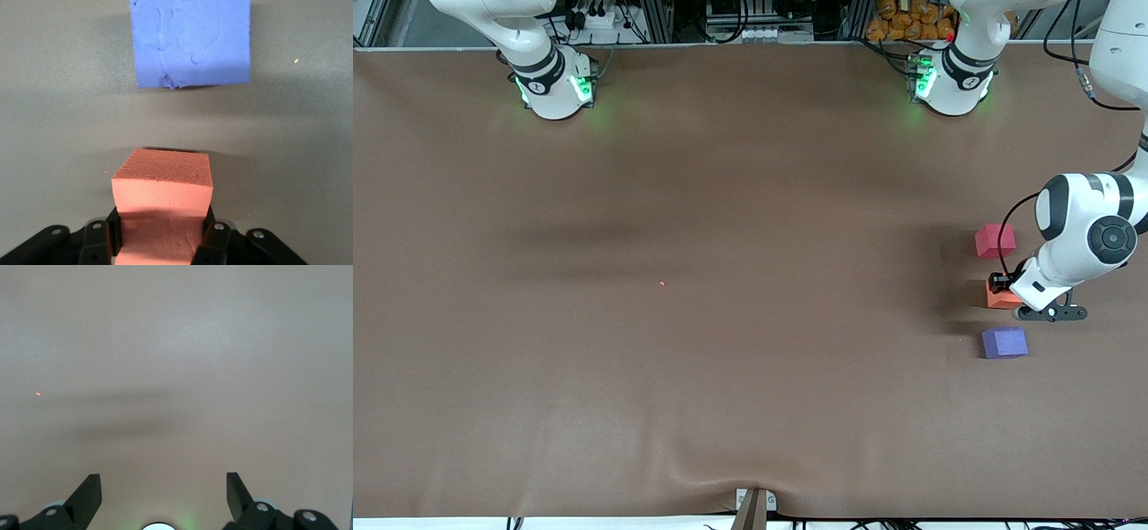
Q1. Distance of the orange block at (x=163, y=179) from camera < 3 inches? Answer in JSON.
A1. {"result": false}

Q2. Distance of the purple cube at (x=190, y=41) from camera < 2 inches? Answer in JSON.
A2. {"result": false}

Q3. Distance of the spot at (x=212, y=109) from camera < 12 inches? Answer in JSON.
A3. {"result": true}

Q4. Distance of the spot at (x=172, y=122) from camera < 20 inches? Answer in JSON.
A4. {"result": true}

Q5. Distance of the spot at (x=116, y=120) from camera < 14 inches? Answer in JSON.
A5. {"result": true}

Q6. Distance of the spot at (x=115, y=82) from camera < 3 inches? Answer in JSON.
A6. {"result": false}

Q7. distance camera the spot at (x=9, y=20)
Report lengths in inches. Answer in JSON.
A7. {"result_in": 6.7}

